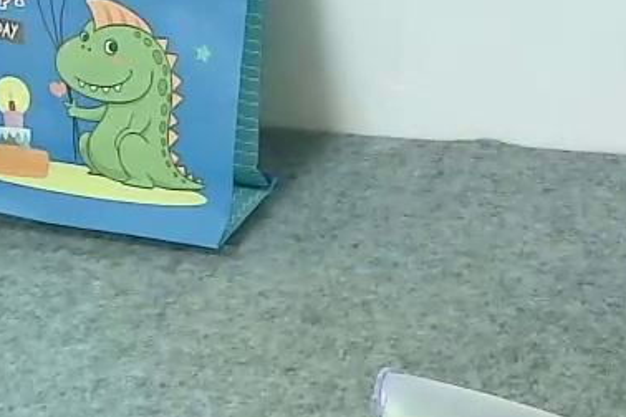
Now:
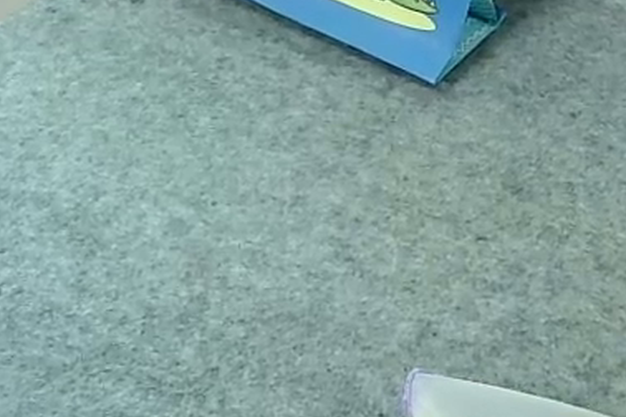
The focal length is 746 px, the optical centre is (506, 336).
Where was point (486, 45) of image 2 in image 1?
[262, 208]
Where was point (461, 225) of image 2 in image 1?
[268, 363]
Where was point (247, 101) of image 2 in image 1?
[34, 309]
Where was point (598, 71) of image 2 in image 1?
[370, 206]
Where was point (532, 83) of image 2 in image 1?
[312, 229]
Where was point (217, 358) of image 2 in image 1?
out of view
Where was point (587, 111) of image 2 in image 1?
[366, 240]
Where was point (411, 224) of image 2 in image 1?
[219, 374]
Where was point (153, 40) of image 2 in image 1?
out of view
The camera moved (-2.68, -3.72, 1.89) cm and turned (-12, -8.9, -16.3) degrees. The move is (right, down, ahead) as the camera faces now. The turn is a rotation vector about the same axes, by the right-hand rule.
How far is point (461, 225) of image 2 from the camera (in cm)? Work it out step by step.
In image 1: (268, 363)
Lens distortion: small
With the camera's turn undone = (268, 363) rotated by (12, 8.9, 16.3) degrees = (410, 158)
Shift in y = 158 - 225 = -67 px
Pixels from centre = 158 - 336 = -178 px
Depth = (focal length * move down - pixels from centre * move ahead) / shift = (746 * (-3.72) - (-178) * 1.89) / (-67) = (-2775.12 - (-336.42)) / (-67) = -2438.7 / (-67) = 36.4 cm
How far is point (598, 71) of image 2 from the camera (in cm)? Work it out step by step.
In image 1: (370, 206)
Lens distortion: small
With the camera's turn undone = (370, 206) rotated by (12, 8.9, 16.3) degrees = (548, 22)
Shift in x = 548 - 598 = -50 px
Pixels from centre = 548 - 506 = 42 px
Depth = (focal length * move right - pixels from centre * move ahead) / shift = (746 * (-2.68) - 42 * 1.89) / (-50) = (-1999.28 - 79.38) / (-50) = -2078.66 / (-50) = 41.6 cm
